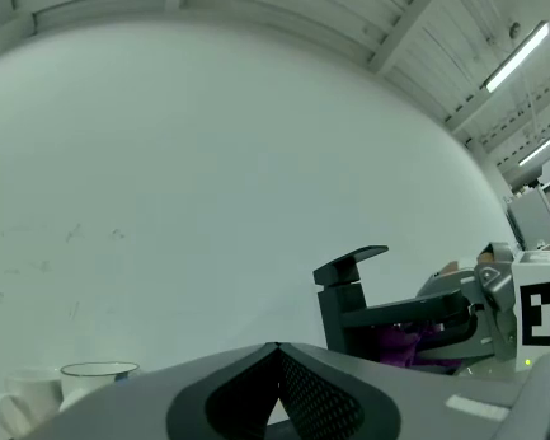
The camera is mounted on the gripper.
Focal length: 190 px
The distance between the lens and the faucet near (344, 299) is 189 mm.
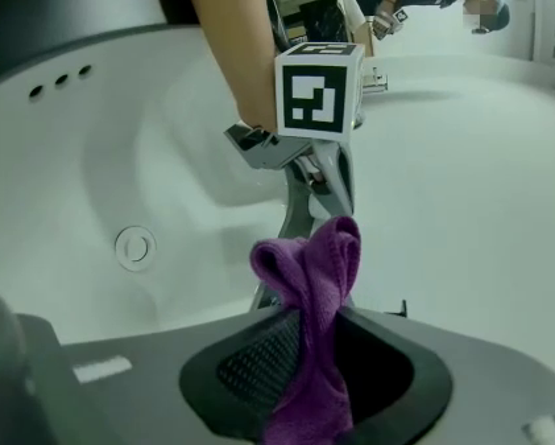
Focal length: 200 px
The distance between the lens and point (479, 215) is 289 mm.
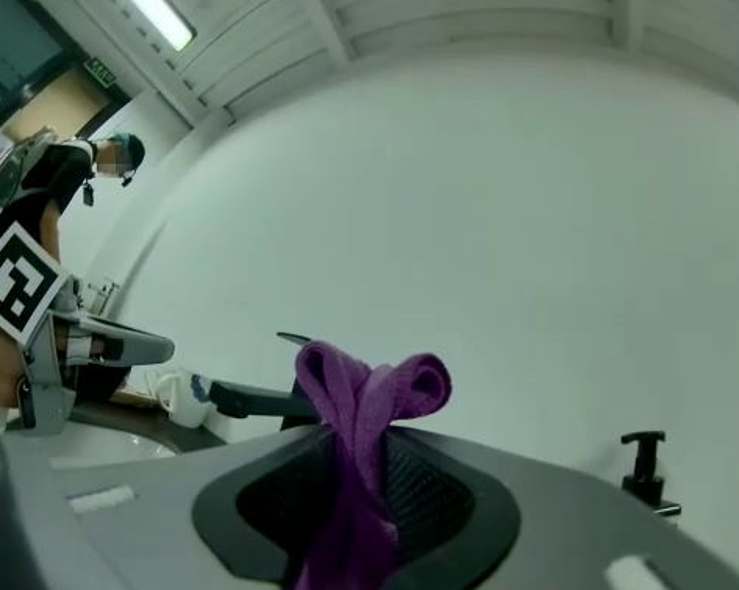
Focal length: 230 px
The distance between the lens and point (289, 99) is 1208 mm.
